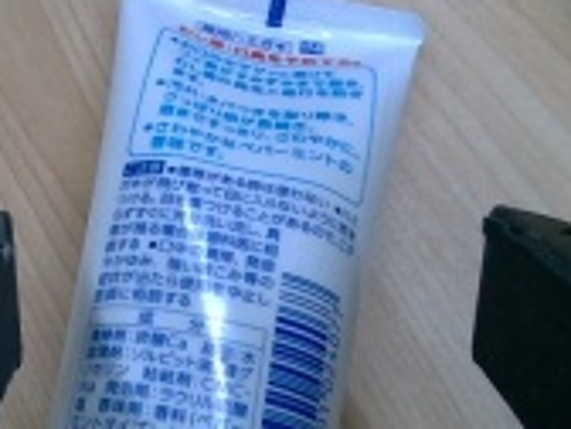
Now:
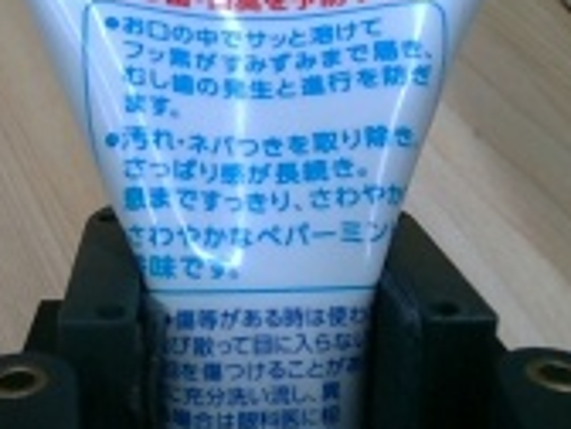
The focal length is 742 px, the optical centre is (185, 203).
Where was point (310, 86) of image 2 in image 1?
moved
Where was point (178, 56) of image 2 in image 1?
moved
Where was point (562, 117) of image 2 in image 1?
out of view
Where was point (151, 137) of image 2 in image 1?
moved
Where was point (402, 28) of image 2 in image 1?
moved
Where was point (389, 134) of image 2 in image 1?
moved
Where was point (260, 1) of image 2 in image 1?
moved
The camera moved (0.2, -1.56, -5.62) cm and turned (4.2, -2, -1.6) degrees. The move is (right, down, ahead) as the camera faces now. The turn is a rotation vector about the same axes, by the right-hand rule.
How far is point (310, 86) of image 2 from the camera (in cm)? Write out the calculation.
Same point in image 1: it moved, so can't triangulate
Estimated depth ≈ 7.7 cm
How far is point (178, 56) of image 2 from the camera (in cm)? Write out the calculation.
Same point in image 1: it moved, so can't triangulate
Estimated depth ≈ 7.7 cm
